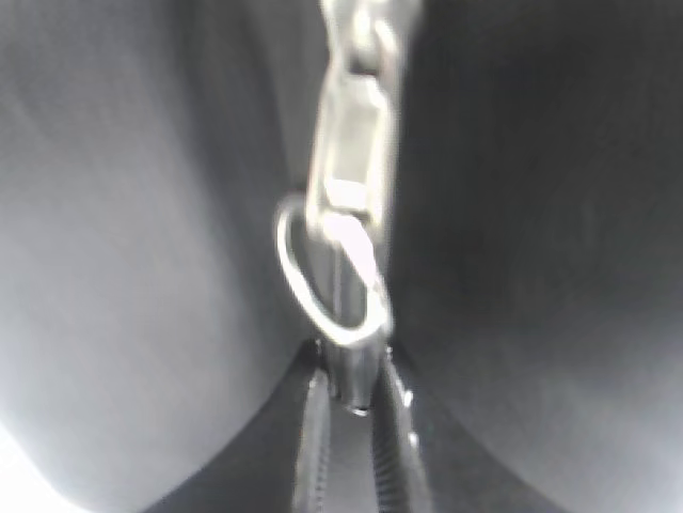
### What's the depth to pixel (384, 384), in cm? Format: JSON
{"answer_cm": 9.9}

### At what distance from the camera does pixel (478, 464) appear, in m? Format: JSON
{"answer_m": 0.073}

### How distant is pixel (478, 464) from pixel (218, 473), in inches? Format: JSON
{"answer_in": 1.4}

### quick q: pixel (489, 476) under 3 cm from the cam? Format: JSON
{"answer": false}

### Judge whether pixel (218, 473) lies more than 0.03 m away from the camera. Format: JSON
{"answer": true}

